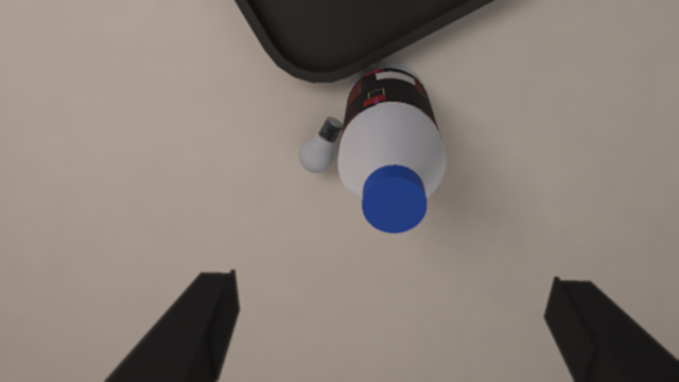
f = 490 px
* **the bottle @ [390, 146] depth estimate:** 241 millimeters
* **camera-to-bulb @ [320, 146] distance:** 354 millimeters
* **camera range to the point at [507, 232]:** 405 millimeters
